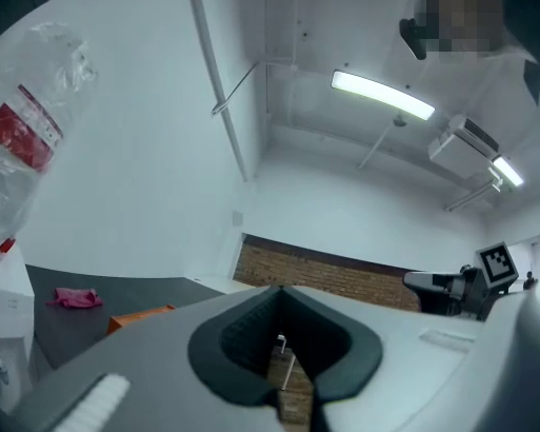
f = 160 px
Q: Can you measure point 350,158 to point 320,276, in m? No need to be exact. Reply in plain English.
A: The direct distance between point 350,158 and point 320,276 works out to 1.82 m.
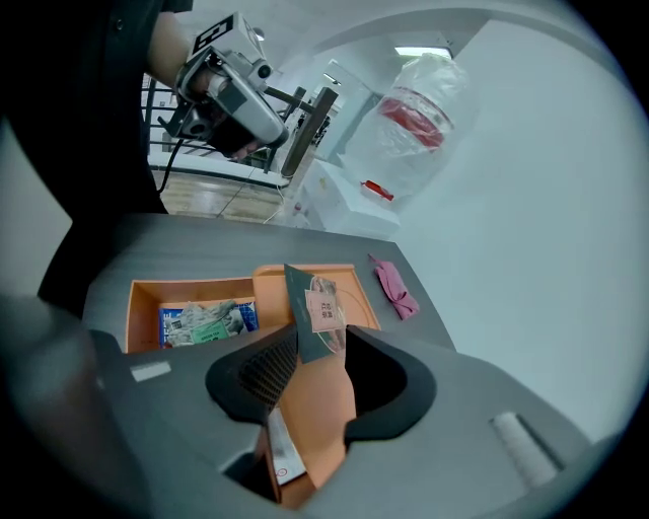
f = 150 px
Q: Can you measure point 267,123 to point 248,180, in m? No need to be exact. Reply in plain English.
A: The direct distance between point 267,123 and point 248,180 works out to 1.76 m.
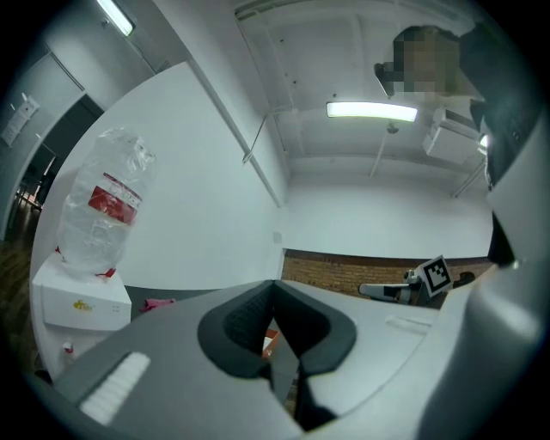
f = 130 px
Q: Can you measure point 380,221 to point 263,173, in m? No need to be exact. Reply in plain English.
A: The direct distance between point 380,221 and point 263,173 works out to 1.84 m.
